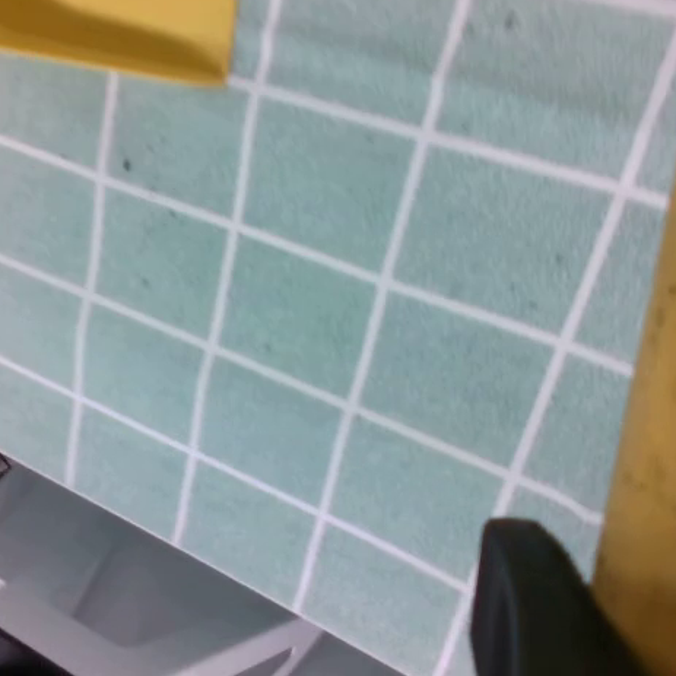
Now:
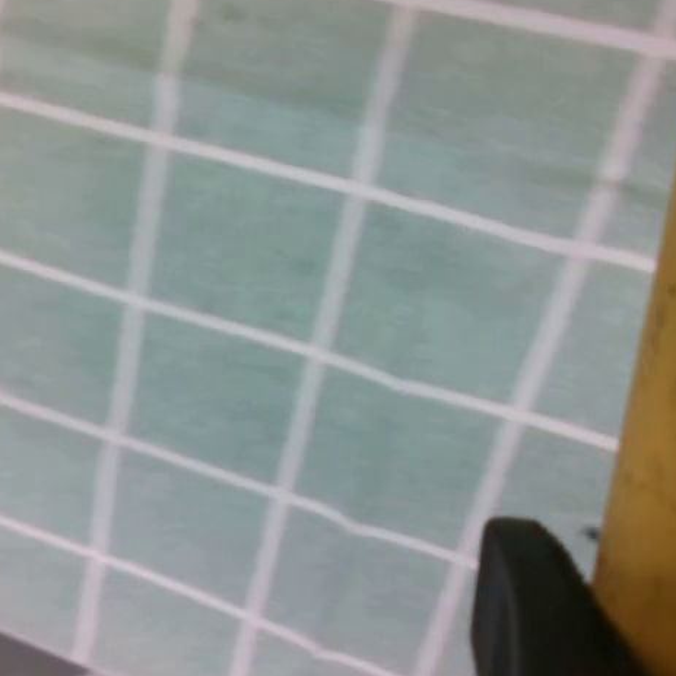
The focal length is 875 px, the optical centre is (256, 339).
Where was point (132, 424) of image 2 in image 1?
[367, 395]
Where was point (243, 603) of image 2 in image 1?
[460, 572]
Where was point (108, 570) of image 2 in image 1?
[328, 527]
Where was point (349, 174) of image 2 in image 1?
[616, 175]
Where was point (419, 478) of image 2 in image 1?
hidden
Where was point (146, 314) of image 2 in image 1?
[392, 295]
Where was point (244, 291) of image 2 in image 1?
[493, 280]
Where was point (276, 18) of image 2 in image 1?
[556, 23]
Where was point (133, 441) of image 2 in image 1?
[368, 413]
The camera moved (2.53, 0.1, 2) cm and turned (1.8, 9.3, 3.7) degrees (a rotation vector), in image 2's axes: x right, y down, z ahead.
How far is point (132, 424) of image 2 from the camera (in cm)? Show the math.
Same point in image 1: (367, 395)
Lens distortion: small
Corrected for the turn = (367, 395) rotated by (-1.8, -9.3, -3.7) degrees = (229, 419)
Parallax in x = 229 - 132 = 97 px
Pixels from centre = 229 - 256 = -27 px
Depth = (focal length × move right - pixels from centre × move ahead) / parallax = (875 × 2.53 - (-27) × 2) / 97 = (2213.75 - (-54)) / 97 = 2267.75 / 97 = 23.4 cm
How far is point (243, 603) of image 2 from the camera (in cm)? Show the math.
Same point in image 1: (460, 572)
Lens distortion: small
Corrected for the turn = (460, 572) rotated by (-1.8, -9.3, -3.7) degrees = (331, 586)
Parallax in x = 331 - 243 = 88 px
Pixels from centre = 331 - 256 = 75 px
Depth = (focal length × move right - pixels from centre × move ahead) / parallax = (875 × 2.53 - 75 × 2) / 88 = (2213.75 - 150) / 88 = 2063.75 / 88 = 23.5 cm
